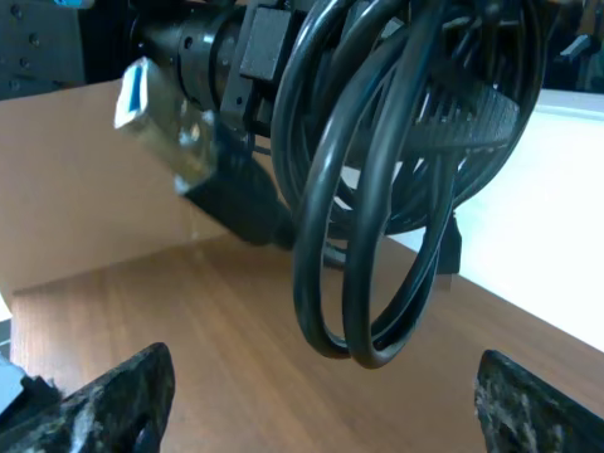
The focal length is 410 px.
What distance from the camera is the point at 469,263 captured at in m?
0.832

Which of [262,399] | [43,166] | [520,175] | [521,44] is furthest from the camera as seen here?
[43,166]

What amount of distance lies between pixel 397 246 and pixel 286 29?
893 mm

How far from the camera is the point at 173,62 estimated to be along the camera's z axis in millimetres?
205

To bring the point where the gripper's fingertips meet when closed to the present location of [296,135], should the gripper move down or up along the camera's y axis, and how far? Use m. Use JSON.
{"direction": "up", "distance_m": 0.058}

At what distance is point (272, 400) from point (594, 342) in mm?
531

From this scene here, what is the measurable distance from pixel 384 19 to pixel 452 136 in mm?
74

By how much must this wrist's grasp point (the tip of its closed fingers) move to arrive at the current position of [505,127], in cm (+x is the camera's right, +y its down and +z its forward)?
(7.1, -7.2, 5.5)

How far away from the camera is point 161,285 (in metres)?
0.887

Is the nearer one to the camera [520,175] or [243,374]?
[243,374]

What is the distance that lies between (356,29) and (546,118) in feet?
2.197

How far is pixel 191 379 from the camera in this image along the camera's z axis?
63.7 cm

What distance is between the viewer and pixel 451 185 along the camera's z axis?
155 millimetres

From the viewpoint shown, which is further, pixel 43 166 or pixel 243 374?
pixel 43 166

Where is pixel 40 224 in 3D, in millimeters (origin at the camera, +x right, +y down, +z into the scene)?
(-537, -4, 874)

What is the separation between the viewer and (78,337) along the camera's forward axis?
0.741 meters

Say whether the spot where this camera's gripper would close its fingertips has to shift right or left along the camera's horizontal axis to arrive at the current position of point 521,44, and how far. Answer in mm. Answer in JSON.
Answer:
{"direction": "right", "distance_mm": 70}

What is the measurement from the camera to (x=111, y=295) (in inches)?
33.92

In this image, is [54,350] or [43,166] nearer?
[54,350]

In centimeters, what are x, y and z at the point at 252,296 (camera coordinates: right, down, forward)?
(-9.8, 14.0, 83.1)

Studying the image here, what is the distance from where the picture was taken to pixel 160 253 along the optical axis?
1.021 meters

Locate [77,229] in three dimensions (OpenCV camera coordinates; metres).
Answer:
(-0.484, 0.007, 0.912)

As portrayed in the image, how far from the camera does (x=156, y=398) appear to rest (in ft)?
0.286

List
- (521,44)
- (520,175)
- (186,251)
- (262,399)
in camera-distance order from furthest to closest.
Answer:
(186,251) > (520,175) > (262,399) > (521,44)

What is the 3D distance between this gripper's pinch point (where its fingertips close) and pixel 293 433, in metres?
0.504

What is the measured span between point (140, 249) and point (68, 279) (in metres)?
0.159

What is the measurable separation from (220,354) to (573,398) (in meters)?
0.538
